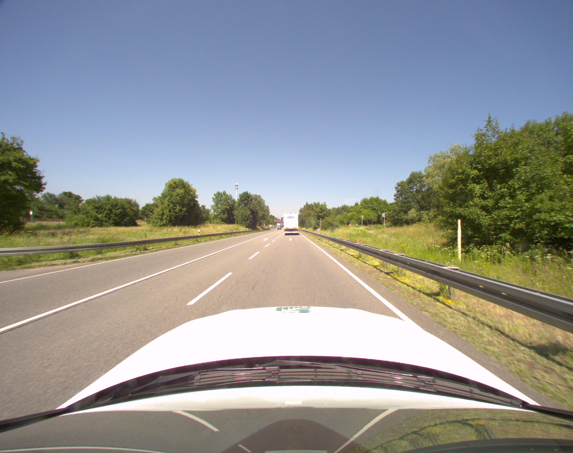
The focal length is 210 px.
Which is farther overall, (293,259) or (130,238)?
(130,238)

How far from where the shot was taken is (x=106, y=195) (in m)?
62.7

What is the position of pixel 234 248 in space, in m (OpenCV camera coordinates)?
(-3.89, 1.64, 14.96)

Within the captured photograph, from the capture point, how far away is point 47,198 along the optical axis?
79.6m

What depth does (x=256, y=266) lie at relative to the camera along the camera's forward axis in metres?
8.25

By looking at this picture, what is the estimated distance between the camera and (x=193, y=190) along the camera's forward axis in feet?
164

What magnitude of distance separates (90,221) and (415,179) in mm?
75911

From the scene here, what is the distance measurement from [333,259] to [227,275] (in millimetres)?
4777

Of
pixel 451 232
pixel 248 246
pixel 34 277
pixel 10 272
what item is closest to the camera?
pixel 34 277

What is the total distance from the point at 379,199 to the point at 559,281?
2405 inches

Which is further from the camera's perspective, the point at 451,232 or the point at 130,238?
the point at 130,238

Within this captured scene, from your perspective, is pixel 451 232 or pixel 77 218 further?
pixel 77 218

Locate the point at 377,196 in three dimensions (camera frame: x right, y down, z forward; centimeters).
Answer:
(2518, -816, 6216)

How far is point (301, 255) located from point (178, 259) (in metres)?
6.07

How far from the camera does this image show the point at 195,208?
168ft

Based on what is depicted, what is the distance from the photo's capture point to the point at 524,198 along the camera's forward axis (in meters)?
7.74

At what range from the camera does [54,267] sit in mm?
8482

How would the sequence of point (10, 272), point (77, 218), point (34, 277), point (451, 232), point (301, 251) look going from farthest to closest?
1. point (77, 218)
2. point (301, 251)
3. point (451, 232)
4. point (10, 272)
5. point (34, 277)

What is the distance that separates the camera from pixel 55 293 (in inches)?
197

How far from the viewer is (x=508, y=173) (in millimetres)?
8546

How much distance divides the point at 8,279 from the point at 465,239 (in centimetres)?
1631

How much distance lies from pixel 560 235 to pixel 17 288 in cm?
1369

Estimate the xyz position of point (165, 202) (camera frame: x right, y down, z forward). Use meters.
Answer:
(-23.86, -4.34, 40.85)
